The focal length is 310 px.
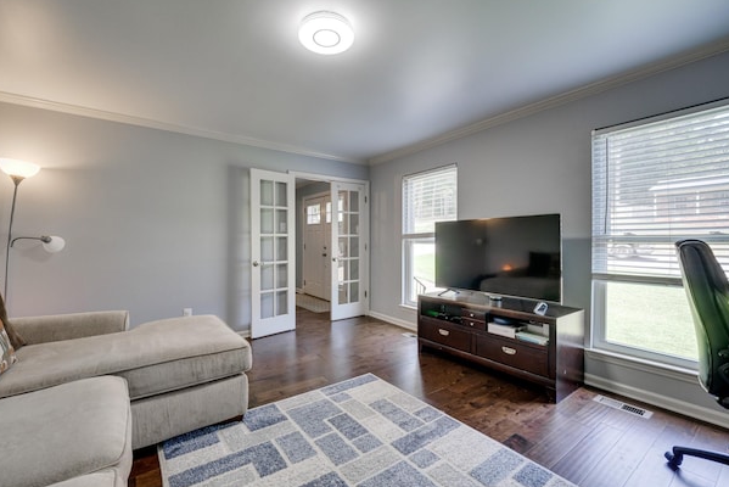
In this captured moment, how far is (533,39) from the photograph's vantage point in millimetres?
1959

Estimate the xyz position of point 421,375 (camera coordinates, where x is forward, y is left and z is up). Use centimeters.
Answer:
(272, -48, -113)

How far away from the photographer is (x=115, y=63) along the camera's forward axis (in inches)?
83.8

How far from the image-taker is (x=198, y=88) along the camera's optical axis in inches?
98.2

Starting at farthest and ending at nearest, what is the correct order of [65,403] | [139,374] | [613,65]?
1. [613,65]
2. [139,374]
3. [65,403]

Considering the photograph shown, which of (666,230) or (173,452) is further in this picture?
(666,230)

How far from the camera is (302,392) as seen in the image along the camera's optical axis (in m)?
2.38

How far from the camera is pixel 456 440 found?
1.84 meters

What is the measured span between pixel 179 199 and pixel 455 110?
118 inches

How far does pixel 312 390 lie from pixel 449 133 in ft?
9.80

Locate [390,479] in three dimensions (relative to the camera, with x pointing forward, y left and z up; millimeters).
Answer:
(1525, -119, -1137)

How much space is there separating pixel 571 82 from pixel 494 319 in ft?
6.48

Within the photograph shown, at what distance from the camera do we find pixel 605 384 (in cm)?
252

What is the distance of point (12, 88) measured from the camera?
2.45 meters

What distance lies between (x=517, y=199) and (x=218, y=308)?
3.41 m

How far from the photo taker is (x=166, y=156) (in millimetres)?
3260

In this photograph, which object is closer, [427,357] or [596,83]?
[596,83]

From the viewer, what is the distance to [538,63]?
87.8 inches

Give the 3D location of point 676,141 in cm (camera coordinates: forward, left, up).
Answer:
(224, -213, 70)

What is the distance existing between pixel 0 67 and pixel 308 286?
16.8ft

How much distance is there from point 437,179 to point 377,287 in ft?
5.89

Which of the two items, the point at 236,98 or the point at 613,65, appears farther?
the point at 236,98

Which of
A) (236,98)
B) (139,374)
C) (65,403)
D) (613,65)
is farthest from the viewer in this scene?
(236,98)
